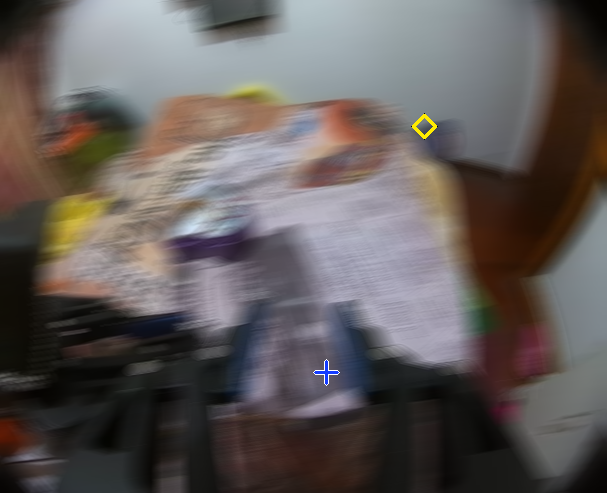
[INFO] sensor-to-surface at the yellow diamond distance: 111.7 cm
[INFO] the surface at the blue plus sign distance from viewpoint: 14.0 cm
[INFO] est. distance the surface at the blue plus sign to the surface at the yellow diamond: 149.2 cm
